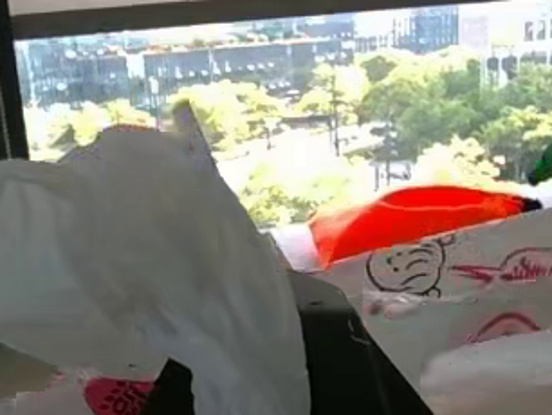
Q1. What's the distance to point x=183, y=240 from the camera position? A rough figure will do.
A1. Approximately 3 inches.

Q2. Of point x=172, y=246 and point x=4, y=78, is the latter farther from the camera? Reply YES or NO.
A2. YES

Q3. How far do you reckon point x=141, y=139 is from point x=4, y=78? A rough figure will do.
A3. It comes to 28 inches.

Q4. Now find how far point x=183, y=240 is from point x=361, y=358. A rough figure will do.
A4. Close to 1 inch.

